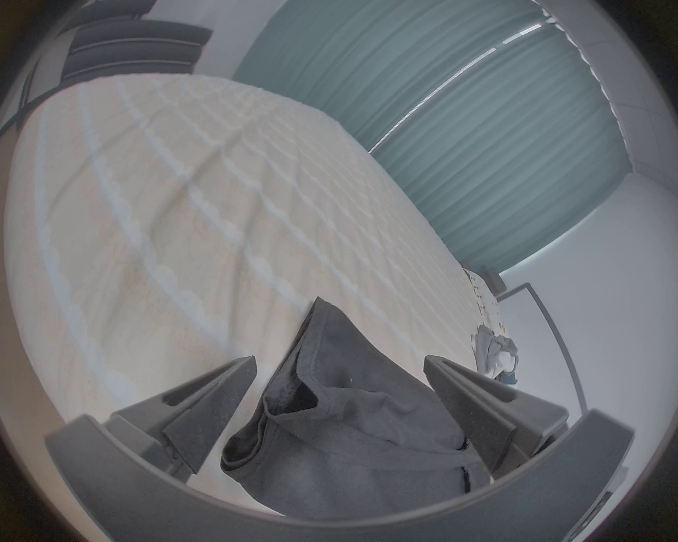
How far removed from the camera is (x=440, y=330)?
0.395m

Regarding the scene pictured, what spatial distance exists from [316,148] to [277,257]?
41.3 cm

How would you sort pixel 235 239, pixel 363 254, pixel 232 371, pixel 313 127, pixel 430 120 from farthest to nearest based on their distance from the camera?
pixel 430 120 > pixel 313 127 > pixel 363 254 > pixel 235 239 > pixel 232 371

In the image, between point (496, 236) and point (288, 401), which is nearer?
point (288, 401)

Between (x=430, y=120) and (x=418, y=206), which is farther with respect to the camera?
(x=418, y=206)

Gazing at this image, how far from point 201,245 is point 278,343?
0.363 feet

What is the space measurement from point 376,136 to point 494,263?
64.86 inches

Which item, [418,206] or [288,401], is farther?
[418,206]

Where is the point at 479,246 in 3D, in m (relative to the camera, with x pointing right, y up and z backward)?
(1.349, 0.232, -1.477)

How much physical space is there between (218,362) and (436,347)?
38.4cm

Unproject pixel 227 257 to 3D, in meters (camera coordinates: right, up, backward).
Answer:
(-0.101, 0.013, -0.152)

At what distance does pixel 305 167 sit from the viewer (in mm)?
341

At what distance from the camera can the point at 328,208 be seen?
0.317 meters

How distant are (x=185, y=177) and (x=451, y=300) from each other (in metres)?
0.766

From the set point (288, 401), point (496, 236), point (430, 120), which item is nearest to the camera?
point (288, 401)

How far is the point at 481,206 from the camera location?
1.265m

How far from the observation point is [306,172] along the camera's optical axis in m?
0.335

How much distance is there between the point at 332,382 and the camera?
155mm

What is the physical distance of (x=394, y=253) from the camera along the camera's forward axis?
417 millimetres

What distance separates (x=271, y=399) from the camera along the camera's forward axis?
0.115 m

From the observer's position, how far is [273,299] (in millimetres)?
165

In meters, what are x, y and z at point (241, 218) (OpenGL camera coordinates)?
(-0.104, 0.056, -0.182)

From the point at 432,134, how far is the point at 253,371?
65.87 inches
